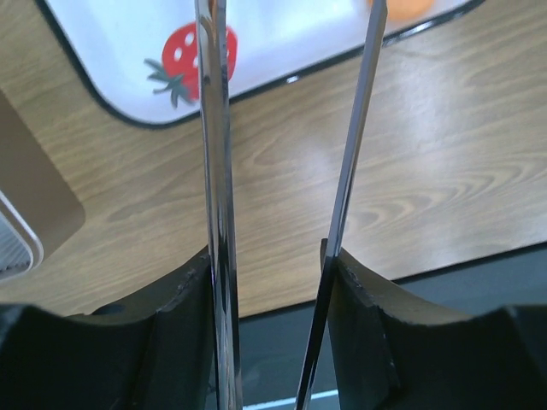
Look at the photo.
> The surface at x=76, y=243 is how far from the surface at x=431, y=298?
12.5 in
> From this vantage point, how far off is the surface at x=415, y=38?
8.1 in
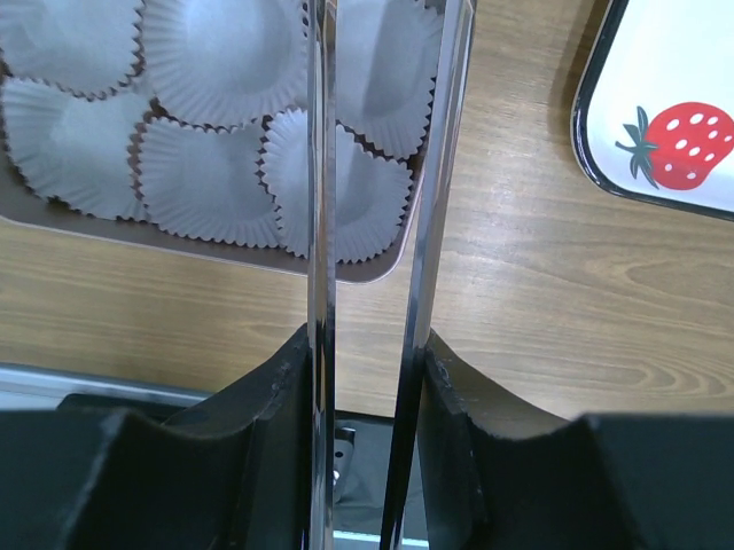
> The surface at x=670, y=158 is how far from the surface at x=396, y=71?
6.1 in
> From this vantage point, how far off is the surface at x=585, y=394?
12.5 in
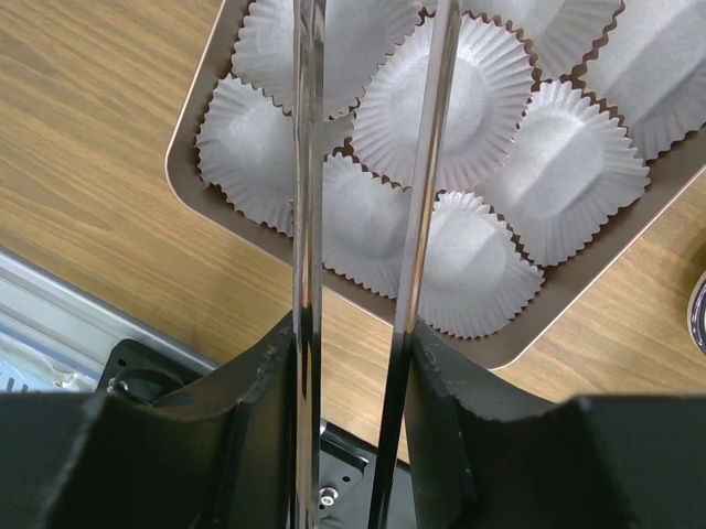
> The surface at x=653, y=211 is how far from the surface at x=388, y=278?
4.6 in
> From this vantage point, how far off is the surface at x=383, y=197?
8.1 in
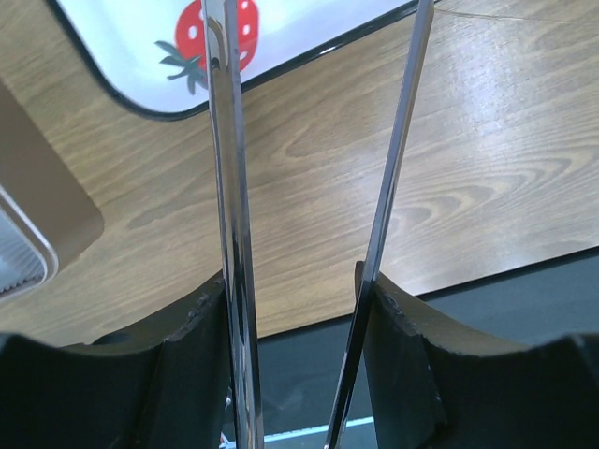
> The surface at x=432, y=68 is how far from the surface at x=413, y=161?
2.2 in
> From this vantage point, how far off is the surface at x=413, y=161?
9.2 in
